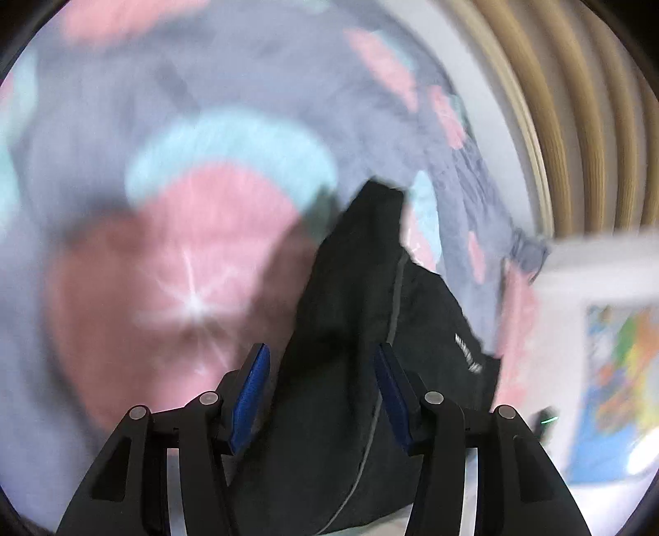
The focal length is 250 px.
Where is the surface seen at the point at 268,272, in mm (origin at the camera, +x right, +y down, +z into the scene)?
(-49, -7, 217)

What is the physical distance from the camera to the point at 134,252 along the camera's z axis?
0.14 metres

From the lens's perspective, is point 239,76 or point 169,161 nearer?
point 169,161

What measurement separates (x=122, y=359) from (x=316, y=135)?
0.997 ft

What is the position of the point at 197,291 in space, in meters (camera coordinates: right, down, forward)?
(-0.095, 0.008, 0.172)

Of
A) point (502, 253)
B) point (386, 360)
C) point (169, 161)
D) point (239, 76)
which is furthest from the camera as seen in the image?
point (502, 253)

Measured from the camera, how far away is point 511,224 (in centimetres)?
96.5

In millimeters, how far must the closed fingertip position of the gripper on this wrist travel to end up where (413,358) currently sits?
116

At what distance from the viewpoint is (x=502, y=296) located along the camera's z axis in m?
0.80

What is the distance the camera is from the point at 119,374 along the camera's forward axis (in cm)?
12.5

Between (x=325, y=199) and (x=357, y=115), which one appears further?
(x=357, y=115)

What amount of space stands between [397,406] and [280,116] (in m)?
0.29

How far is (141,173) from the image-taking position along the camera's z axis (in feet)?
0.48

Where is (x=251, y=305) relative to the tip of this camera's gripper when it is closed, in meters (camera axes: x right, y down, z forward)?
(-0.060, -0.014, 0.072)

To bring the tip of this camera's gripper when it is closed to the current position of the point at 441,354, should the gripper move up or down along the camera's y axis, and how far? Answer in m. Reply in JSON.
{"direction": "down", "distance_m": 0.042}

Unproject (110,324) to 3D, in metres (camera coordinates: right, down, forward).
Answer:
(-0.147, 0.030, 0.125)

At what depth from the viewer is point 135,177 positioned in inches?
5.59

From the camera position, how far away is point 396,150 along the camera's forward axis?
15.78 inches

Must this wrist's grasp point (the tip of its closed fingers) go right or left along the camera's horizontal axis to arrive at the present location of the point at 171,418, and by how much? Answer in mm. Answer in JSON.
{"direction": "left", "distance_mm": 51}

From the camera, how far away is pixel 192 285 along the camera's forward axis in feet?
0.56

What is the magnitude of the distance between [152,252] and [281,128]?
188mm

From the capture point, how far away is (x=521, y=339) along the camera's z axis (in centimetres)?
75.4

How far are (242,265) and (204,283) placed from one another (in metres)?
0.04

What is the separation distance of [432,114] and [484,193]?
1.319ft

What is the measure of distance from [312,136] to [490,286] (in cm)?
85.2

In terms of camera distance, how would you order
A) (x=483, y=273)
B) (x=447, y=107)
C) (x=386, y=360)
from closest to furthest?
(x=386, y=360) → (x=447, y=107) → (x=483, y=273)

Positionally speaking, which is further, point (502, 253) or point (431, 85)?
point (502, 253)
